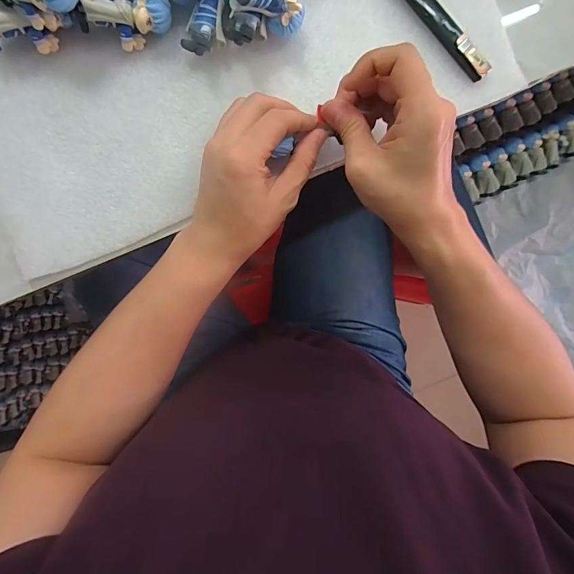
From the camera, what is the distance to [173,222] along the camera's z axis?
27.2cm

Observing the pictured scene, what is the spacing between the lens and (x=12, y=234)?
0.836 ft

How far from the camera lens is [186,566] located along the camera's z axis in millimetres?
182

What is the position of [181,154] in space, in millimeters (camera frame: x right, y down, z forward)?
(-79, -99, 266)

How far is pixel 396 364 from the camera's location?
20.12 inches

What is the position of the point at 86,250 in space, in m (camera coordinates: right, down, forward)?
(-0.146, -0.028, 0.265)

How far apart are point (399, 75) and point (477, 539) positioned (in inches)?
9.13

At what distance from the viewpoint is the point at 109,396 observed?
10.17 inches

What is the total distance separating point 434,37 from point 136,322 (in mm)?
306

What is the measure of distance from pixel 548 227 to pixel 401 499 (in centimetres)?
52.9

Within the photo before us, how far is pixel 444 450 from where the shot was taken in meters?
0.232

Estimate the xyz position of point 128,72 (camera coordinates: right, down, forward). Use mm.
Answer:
(-114, -155, 249)

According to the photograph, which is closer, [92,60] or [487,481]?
[487,481]

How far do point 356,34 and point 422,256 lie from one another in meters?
0.174

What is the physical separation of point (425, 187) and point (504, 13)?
194 millimetres

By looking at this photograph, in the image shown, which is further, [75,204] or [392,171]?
[75,204]

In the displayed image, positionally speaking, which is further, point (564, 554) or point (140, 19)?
point (140, 19)

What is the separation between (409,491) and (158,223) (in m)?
0.224

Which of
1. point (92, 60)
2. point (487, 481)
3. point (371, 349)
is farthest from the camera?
point (371, 349)

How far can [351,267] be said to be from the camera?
0.494 m

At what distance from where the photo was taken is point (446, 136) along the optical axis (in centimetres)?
21.1

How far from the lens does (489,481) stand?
0.223 metres

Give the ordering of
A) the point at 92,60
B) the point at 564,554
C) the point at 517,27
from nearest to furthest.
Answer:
the point at 564,554 → the point at 92,60 → the point at 517,27
